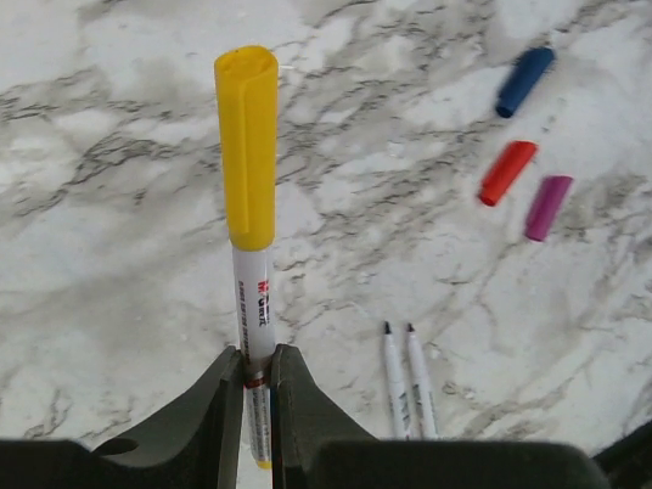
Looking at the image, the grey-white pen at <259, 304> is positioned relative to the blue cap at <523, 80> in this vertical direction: down.
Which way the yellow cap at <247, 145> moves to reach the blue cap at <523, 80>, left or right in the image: right.
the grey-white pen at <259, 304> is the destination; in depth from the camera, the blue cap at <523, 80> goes closer
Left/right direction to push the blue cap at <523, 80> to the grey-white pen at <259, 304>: left.
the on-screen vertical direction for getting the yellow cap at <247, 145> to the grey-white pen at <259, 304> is down
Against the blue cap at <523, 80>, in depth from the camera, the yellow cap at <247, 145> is closer.
